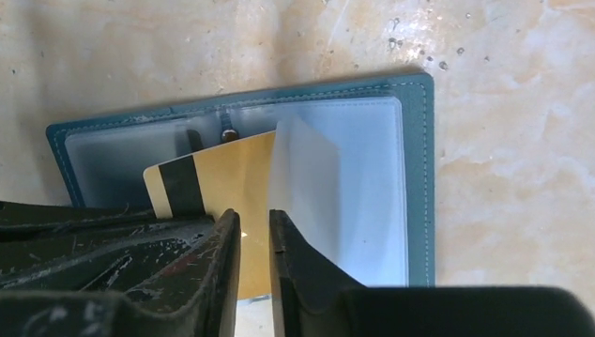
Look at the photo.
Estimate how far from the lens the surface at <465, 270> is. Around 19.3 cm.
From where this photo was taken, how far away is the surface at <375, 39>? Around 15.2 cm.
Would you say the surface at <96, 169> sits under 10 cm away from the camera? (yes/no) No.
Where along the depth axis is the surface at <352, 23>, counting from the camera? Around 14.9 cm.
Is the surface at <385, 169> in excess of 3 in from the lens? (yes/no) Yes.
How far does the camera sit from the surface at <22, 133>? Around 17.3 cm.
